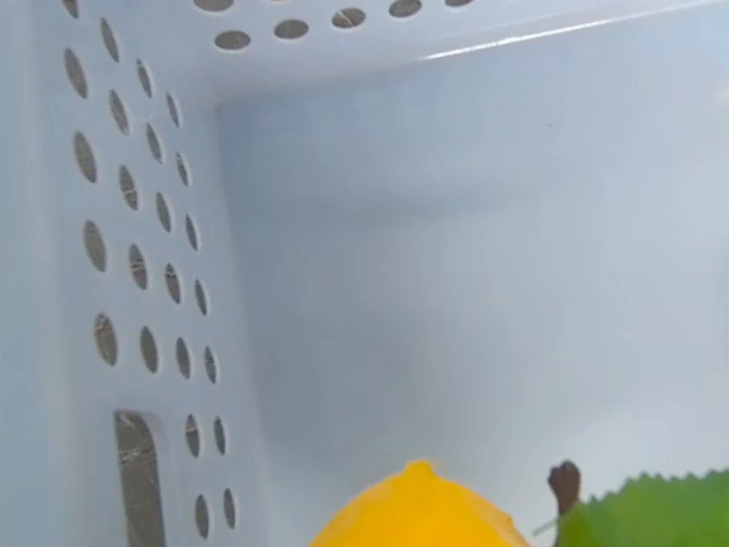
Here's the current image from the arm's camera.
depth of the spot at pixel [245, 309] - 18.6 centimetres.
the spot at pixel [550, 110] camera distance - 18.8 centimetres.
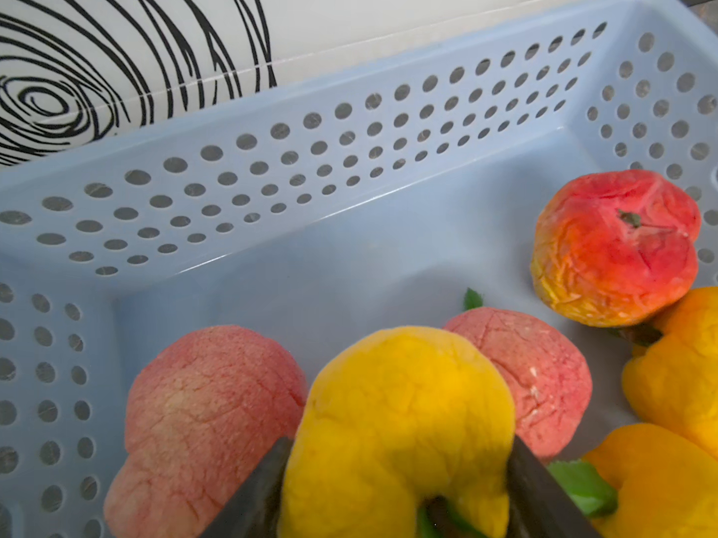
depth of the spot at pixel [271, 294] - 19.3 centimetres.
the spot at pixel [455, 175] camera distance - 21.2 centimetres.
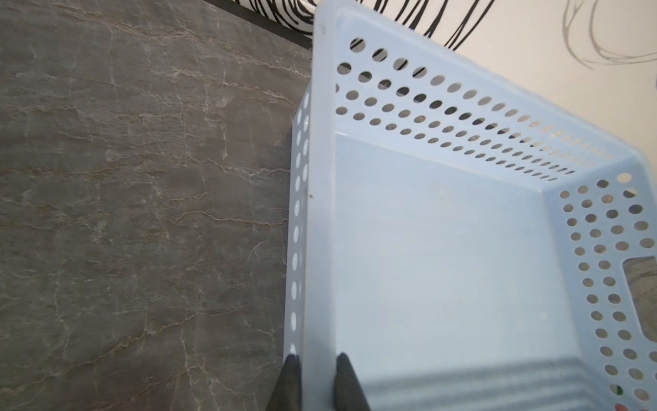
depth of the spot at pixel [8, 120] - 12.1 centimetres.
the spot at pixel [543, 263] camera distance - 28.8 centimetres.
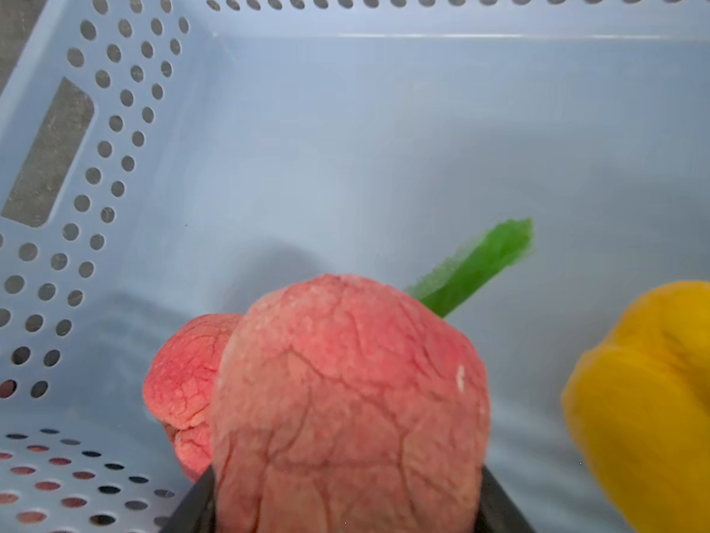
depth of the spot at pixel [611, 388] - 11.4 centimetres.
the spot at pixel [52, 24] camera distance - 17.6 centimetres.
